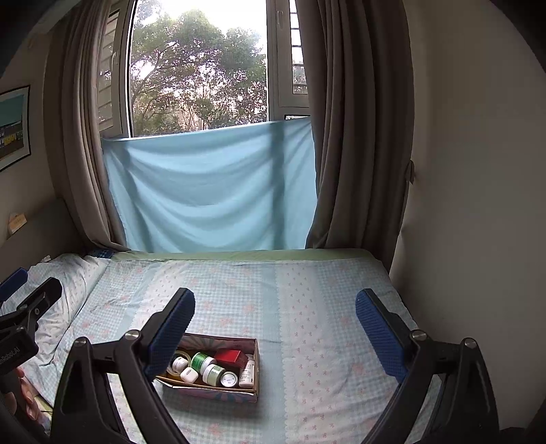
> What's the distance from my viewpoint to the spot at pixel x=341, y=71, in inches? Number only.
23.7
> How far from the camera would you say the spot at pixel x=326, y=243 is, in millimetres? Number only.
1051
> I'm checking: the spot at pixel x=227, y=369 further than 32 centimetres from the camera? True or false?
True
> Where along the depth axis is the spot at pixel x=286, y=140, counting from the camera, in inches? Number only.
38.6
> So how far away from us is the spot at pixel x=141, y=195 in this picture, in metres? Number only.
1.099
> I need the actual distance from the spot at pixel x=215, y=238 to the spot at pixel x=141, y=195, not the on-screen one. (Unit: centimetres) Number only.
55.4
